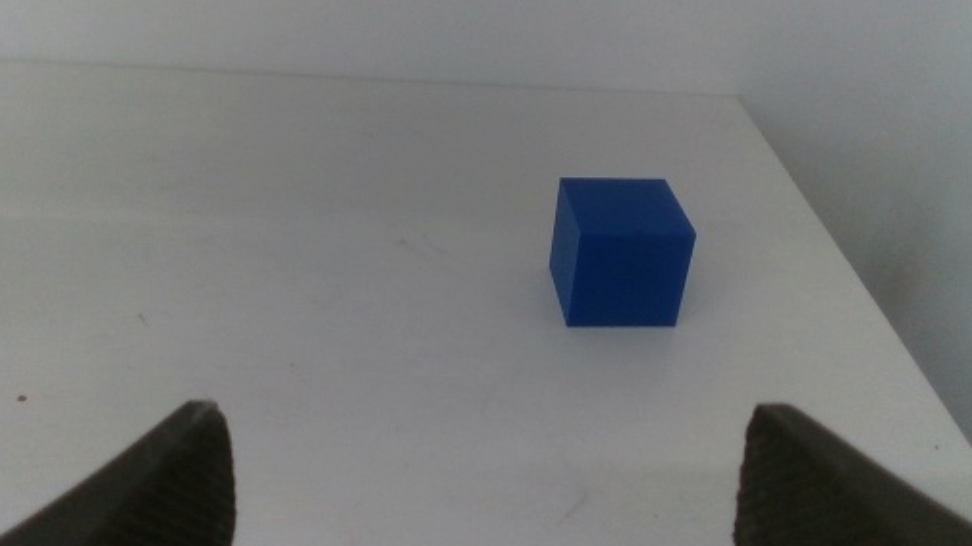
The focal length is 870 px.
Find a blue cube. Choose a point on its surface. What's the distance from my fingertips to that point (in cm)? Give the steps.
Where the fingertips would meet: pixel (494, 458), depth ≈ 11.9 cm
Blue cube: pixel (623, 230), depth ≈ 38.0 cm
Ahead = object depth − fingertip depth = 38.0 − 11.9 = 26.1 cm
Right of the fingertips ≈ 7.1 cm
Down from the fingertips ≈ -3.0 cm
Distance = √(ahead² + right² + down²) = √(26.1² + 7.1² + (-3.0)²) = 27.2 cm
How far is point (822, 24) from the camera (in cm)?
62.9
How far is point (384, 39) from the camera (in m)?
0.64
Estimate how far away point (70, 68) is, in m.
0.60
